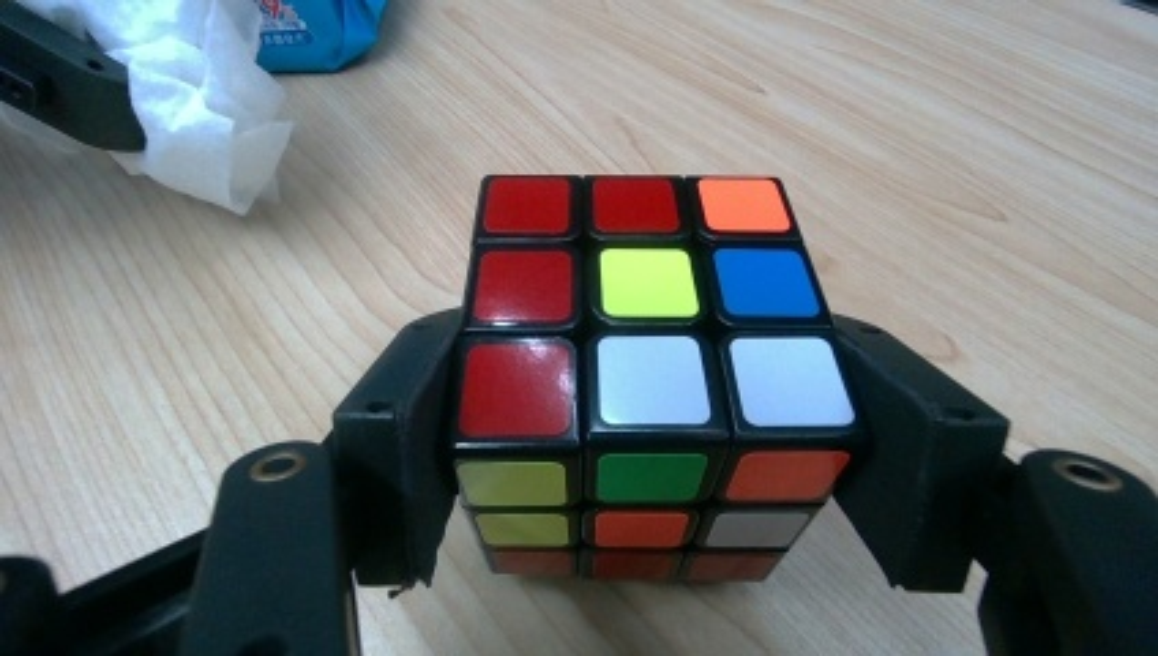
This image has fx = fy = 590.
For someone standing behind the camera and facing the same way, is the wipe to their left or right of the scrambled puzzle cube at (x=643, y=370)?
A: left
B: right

A: left

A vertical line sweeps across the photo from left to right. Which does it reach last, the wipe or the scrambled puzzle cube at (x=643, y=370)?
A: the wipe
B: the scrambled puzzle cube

B: the scrambled puzzle cube

